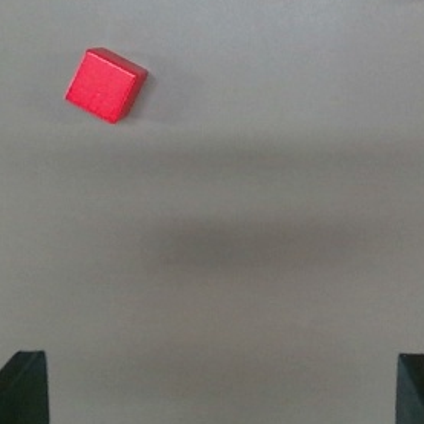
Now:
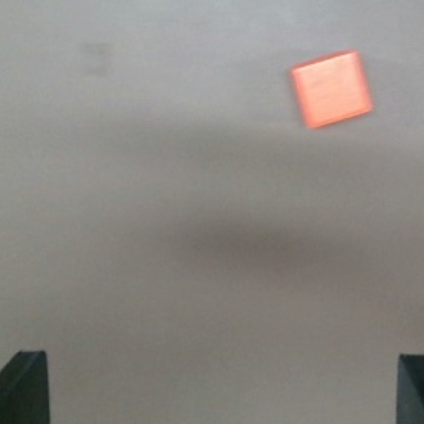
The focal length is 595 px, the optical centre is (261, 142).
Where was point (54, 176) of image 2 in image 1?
[218, 82]
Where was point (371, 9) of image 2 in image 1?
out of view
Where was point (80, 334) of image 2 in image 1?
[255, 230]
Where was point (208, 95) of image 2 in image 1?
out of view
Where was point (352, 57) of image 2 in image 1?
out of view
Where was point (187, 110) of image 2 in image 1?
[337, 2]
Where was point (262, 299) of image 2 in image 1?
[422, 173]
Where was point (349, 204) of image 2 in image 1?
out of view
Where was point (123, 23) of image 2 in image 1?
out of view
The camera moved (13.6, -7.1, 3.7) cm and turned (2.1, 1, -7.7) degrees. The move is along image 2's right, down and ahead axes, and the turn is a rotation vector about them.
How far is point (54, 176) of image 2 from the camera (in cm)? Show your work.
Match in image 1: (218, 82)
Lens distortion: small
Corrected for the turn = (218, 82) rotated by (-2.1, -1, 7.7) degrees = (215, 98)
Disparity in x = 215 - 54 = 161 px
Pixels from centre = 215 - 261 = -46 px
Depth = (focal length × move right - pixels from centre × move ahead) / disparity = (595 × 13.6 - (-46) × 3.7) / 161 = (8092 - (-170.2)) / 161 = 8262.2 / 161 = 51.3 cm
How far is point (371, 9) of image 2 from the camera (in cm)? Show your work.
Match in image 1: out of view, so can't triangulate
Depth by eye ≈ 48.8 cm
